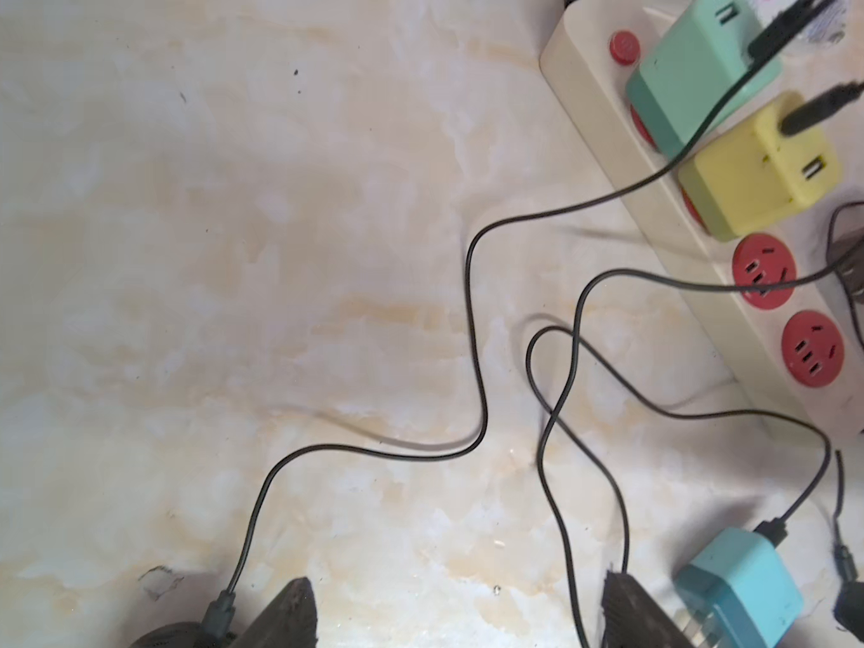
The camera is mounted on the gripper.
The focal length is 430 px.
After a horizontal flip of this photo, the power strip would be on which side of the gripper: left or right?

Left.

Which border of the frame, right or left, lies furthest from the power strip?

Left.

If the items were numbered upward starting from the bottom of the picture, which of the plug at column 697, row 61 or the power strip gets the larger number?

The plug.

